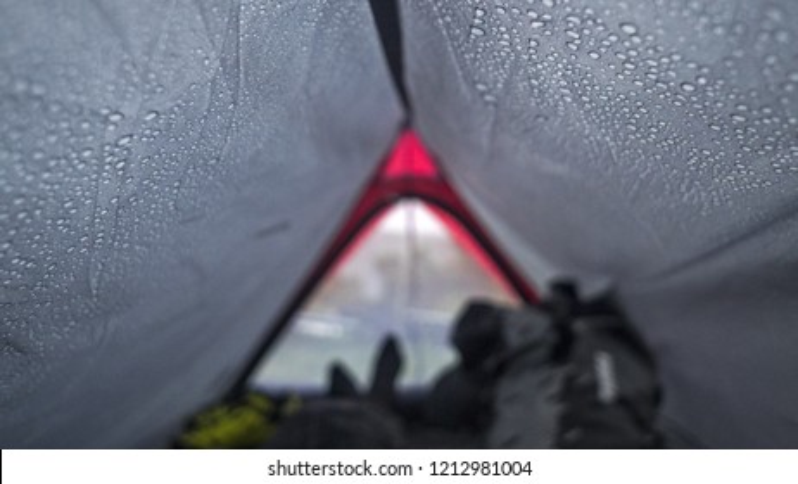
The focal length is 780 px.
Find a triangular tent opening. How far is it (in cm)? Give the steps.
Position in the image: (391, 280)
Opposite edges: (270, 388), (467, 208)
Apparent span = √((467 - 270)² + (388 - 208)²) = 267 px
Real span ≈ 70.0 cm
Distance from the camera = focal length × real span / apparent span = 780 × 70.0 / 267 = 204.5 cm
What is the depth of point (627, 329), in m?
1.58
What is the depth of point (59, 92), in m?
0.84
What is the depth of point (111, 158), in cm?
89.7
